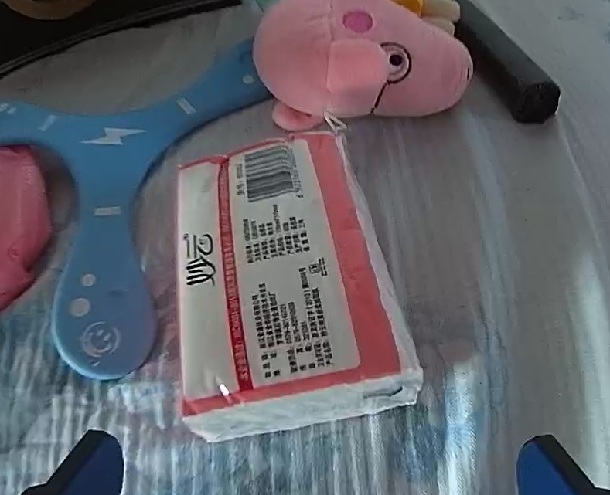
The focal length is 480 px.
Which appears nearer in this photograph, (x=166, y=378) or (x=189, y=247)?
(x=189, y=247)

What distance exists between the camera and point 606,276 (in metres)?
0.21

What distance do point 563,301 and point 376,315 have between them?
117 mm

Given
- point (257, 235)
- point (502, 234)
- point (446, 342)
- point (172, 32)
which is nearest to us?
point (257, 235)

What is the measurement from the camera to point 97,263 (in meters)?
0.23

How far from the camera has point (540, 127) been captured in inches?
10.98

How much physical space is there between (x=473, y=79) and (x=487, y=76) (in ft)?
0.04

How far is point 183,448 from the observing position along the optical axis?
0.19 metres

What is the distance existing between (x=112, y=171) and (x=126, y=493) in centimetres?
18.5

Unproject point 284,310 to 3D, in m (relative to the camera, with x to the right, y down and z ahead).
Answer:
(-0.007, 0.021, 0.156)

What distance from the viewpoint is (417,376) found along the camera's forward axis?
151mm

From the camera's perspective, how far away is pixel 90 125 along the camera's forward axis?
28.5 cm

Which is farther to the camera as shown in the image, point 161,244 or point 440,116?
point 440,116

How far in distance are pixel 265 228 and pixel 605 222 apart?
7.72 inches

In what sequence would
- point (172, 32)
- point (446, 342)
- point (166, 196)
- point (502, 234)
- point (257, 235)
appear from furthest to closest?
point (172, 32) → point (166, 196) → point (502, 234) → point (446, 342) → point (257, 235)

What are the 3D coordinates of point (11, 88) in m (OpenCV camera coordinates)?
(-0.289, -0.166, 0.389)

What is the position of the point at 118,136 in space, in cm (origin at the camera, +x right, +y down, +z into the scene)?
(-11.9, -7.4, 28.4)

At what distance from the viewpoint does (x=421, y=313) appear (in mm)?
214

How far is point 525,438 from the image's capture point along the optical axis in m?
0.17

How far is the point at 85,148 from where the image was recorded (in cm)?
27.6

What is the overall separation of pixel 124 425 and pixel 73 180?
0.509 feet

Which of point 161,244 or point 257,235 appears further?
point 161,244

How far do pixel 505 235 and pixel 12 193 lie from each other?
0.955 ft
